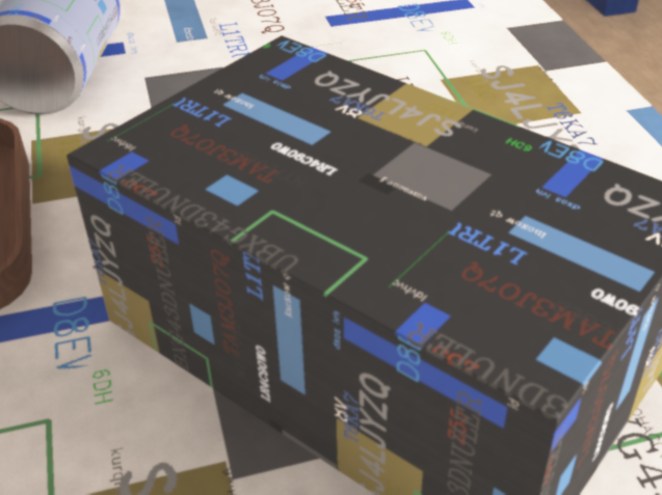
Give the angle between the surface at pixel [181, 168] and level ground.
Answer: About 0°
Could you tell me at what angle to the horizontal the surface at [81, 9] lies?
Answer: About 53°
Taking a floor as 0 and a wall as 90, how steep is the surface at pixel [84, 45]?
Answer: About 77°
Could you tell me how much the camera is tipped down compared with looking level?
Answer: About 41°
